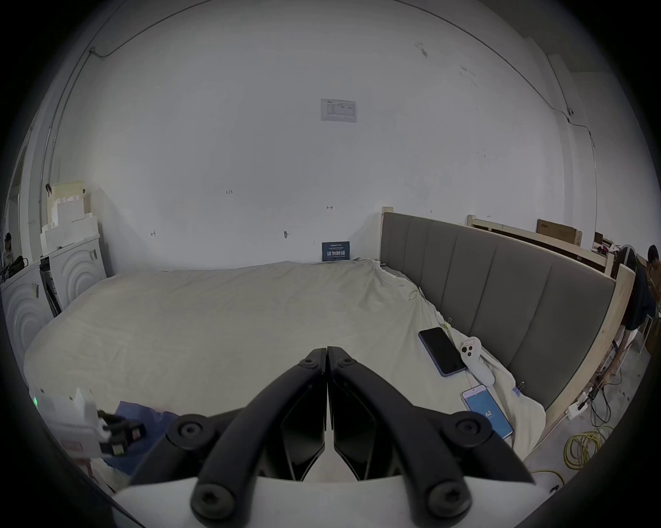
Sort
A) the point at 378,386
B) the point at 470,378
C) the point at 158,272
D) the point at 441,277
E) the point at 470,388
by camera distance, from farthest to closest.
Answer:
the point at 158,272, the point at 441,277, the point at 470,378, the point at 470,388, the point at 378,386

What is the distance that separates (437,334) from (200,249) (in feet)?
4.382

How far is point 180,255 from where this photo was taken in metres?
1.077

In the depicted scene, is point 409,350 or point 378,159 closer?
point 409,350

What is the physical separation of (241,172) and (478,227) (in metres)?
1.797

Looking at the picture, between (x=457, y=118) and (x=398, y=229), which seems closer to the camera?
(x=398, y=229)

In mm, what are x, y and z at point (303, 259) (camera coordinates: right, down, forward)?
(-176, -31, 1230)

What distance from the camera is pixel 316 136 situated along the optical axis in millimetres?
1010

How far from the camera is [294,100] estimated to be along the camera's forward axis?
906 millimetres

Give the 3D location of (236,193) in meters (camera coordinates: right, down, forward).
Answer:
(-0.565, -0.426, 1.039)

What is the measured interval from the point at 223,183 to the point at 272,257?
1.831 feet

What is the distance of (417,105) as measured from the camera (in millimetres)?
1001

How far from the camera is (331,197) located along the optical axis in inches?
44.93

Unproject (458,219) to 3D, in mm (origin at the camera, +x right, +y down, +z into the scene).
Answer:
(1014, -358, 1325)

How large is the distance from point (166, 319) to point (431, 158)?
5.730ft

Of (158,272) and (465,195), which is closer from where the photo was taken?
(158,272)

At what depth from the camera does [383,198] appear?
1.189 m

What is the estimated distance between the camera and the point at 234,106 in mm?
852

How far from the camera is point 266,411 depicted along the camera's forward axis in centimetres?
5.1

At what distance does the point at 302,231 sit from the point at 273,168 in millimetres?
426

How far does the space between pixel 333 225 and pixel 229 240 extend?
2.160ft

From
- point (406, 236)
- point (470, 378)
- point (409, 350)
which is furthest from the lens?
point (406, 236)

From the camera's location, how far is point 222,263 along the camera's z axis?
45.10 inches
